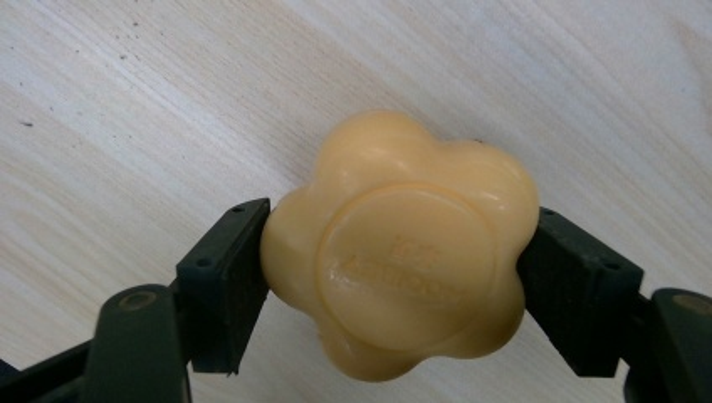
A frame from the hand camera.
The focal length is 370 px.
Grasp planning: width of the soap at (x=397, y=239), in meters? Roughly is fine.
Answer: That'd be about 0.06m.
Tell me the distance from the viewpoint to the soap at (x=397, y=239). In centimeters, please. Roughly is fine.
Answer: Estimated at 7cm.
